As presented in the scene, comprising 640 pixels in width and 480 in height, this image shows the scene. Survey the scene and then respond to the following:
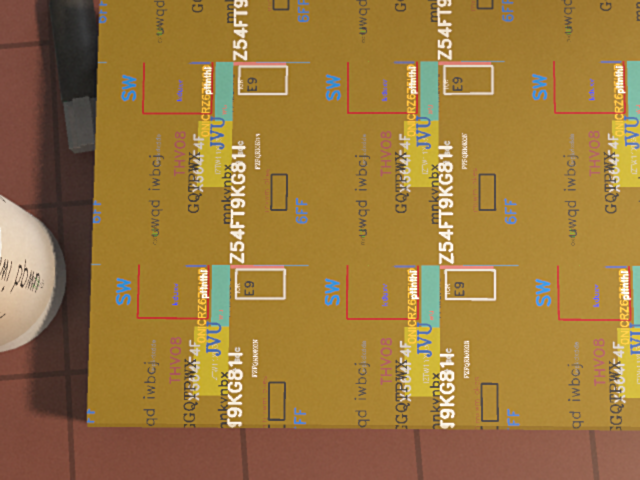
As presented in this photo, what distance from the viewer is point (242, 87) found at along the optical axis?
0.369 metres

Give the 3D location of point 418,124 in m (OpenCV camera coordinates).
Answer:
(0.028, -0.032, 0.366)

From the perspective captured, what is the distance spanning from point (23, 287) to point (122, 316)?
0.028 m

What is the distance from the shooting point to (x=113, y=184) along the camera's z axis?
1.203ft

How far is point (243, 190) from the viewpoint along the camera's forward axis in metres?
0.365

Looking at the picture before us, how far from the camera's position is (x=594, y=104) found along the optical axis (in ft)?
1.198

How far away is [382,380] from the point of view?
35.7 centimetres

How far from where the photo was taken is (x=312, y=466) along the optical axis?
0.389 metres

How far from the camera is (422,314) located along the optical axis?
359 mm

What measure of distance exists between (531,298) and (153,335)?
0.105 m

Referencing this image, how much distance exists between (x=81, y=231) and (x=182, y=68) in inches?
2.56

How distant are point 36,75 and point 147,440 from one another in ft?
0.391

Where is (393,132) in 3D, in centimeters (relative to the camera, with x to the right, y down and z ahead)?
(2.1, -3.0, 36.6)

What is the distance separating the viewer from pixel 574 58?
367 mm

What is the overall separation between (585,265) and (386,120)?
68mm

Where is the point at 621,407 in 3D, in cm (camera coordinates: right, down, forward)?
(8.2, 4.5, 35.3)

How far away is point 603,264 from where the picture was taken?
1.178 ft

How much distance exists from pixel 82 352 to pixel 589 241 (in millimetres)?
155
